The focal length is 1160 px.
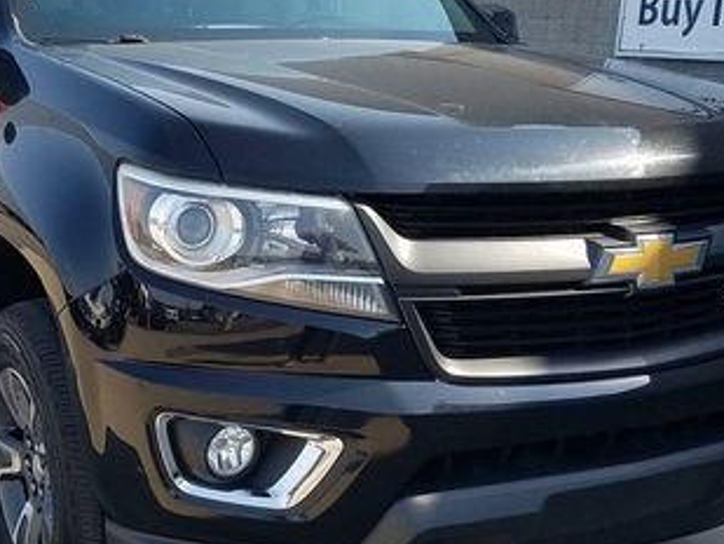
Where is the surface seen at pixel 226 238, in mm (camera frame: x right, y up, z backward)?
(-259, 65, -2209)

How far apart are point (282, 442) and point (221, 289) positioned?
1.03ft

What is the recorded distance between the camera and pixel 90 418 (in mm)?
2335

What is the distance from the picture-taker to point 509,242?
2329 millimetres

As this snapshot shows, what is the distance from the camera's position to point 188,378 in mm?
2189

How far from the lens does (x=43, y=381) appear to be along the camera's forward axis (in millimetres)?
2536

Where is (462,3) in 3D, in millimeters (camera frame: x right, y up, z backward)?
(343, 934, -4176)

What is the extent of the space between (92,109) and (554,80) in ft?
3.78

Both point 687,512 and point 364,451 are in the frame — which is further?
point 687,512

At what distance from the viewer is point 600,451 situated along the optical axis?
2.52m

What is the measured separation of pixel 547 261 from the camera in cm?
235

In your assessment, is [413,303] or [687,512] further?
[687,512]

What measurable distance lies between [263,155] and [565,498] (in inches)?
35.8

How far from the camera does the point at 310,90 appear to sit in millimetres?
2573

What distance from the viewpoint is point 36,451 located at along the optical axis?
2.75 metres

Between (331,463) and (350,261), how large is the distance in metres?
0.38

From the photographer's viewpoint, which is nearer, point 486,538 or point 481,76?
point 486,538

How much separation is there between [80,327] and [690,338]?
1317mm

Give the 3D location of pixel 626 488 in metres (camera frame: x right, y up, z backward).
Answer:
(0.54, -0.45, -2.48)

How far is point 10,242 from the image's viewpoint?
8.85 ft

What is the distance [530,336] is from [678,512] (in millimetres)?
583
